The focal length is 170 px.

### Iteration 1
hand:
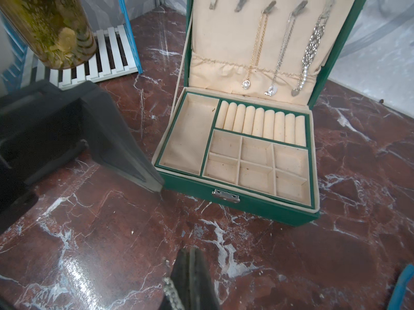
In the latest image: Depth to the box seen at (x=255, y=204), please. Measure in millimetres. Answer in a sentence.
The box seen at (x=255, y=204) has a depth from the camera of 248 mm.


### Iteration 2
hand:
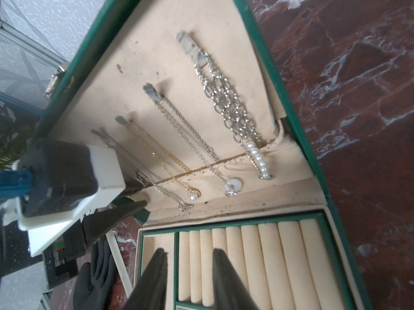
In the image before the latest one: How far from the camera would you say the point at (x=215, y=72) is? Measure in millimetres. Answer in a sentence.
From the look of it, the point at (x=215, y=72) is 325 mm from the camera.

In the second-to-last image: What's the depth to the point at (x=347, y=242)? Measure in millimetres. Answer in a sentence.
The range from the camera to the point at (x=347, y=242) is 276 mm.

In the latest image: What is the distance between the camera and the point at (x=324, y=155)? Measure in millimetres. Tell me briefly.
The depth of the point at (x=324, y=155) is 201 mm.

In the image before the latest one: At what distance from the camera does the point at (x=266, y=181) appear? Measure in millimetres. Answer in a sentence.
Measured from the camera, the point at (x=266, y=181) is 266 mm away.

